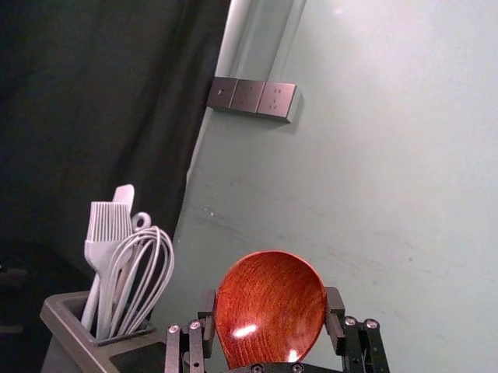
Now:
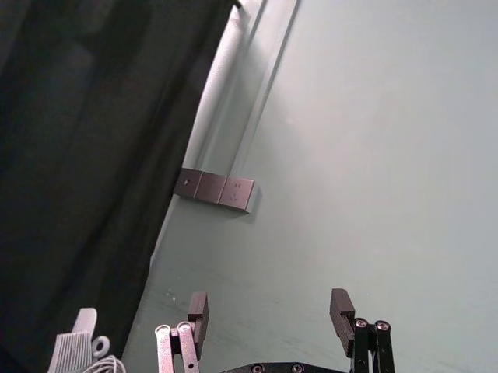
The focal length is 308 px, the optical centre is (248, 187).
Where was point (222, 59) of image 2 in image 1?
out of view
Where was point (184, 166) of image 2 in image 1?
[216, 75]
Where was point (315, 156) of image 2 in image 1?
[369, 51]
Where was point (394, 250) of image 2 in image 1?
[462, 154]
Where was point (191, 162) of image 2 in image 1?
[225, 68]
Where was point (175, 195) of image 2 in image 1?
[208, 108]
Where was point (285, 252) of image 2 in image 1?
[331, 162]
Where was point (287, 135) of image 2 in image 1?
[335, 29]
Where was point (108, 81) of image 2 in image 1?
out of view
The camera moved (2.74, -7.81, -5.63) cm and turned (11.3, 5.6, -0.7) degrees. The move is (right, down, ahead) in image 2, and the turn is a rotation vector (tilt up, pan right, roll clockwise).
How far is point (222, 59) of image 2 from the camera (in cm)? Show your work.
Same point in image 1: out of view, so can't triangulate
Depth ≈ 100.8 cm
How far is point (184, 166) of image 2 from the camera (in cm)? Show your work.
Same point in image 1: (216, 75)
Lens distortion: small
Without the rotation = (216, 75) rotated by (-11.3, -5.6, 0.7) degrees = (188, 138)
Disparity in y = 138 - 166 = -28 px
Pixels from centre = 138 - 187 = -49 px
Depth = (focal length × move down - pixels from centre × move ahead) / disparity = (308 × (-7.81) - (-49) × (-5.63)) / (-28) = (-2405.48 - 275.87) / (-28) = -2681.35 / (-28) = 95.8 cm
